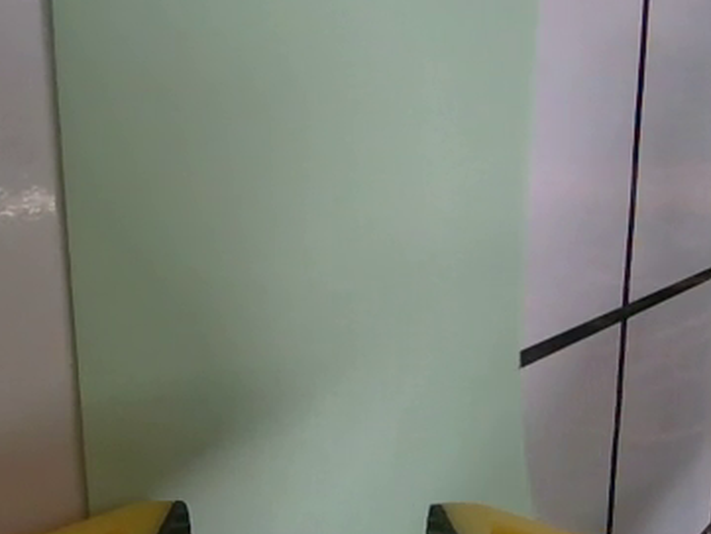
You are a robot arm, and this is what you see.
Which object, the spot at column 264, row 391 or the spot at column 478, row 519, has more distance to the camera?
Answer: spot at column 264, row 391
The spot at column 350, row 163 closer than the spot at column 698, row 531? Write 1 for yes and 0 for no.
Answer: 1
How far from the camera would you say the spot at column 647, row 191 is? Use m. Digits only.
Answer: 0.209
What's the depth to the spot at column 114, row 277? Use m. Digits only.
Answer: 0.087
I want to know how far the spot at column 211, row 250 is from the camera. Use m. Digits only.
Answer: 0.097
